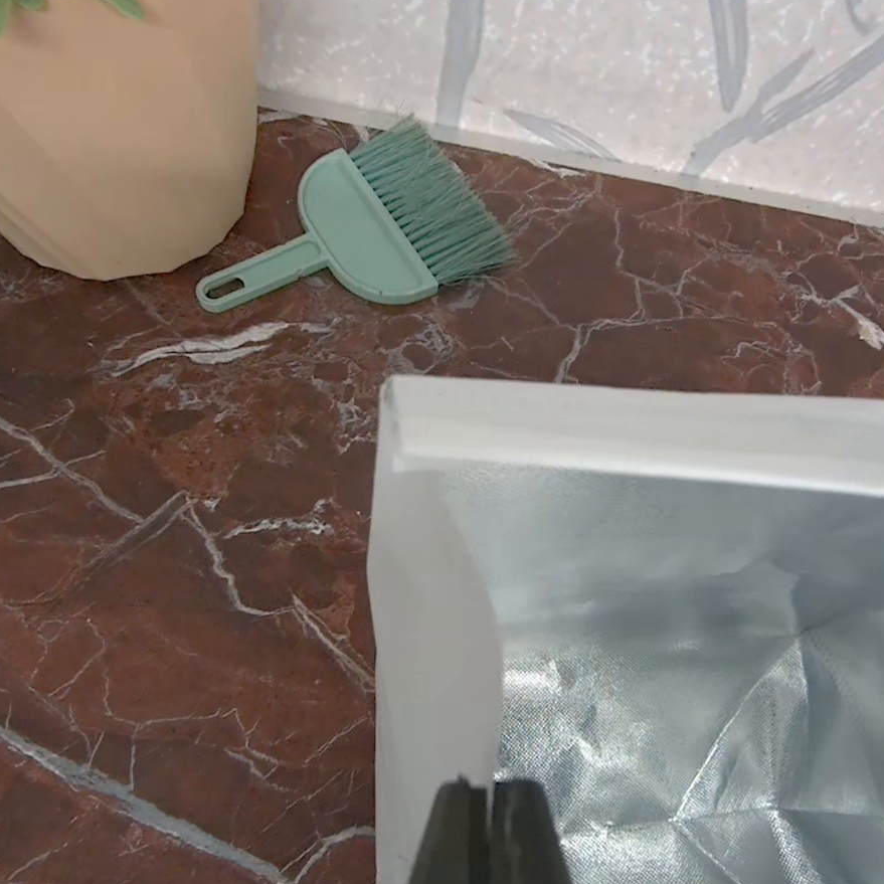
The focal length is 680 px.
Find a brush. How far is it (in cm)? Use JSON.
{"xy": [404, 233], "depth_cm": 44.9}
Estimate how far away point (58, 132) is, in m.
0.29
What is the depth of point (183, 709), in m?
0.32
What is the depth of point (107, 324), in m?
0.39
